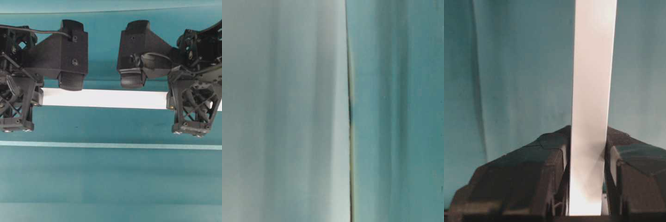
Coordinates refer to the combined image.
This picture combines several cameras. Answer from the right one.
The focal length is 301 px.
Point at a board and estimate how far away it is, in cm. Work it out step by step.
Position in the image: (592, 71)
Edge pixels: (572, 107), (608, 108)
Apparent size = √((608 - 572)² + (108 - 107)²) = 36 px
True size ≈ 1.5 cm
Distance from the camera = focal length · true size / apparent size = 301 · 1.5 / 36 = 12.5 cm
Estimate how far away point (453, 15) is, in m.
0.423
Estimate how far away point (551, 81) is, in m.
0.458
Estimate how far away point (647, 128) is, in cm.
47.7
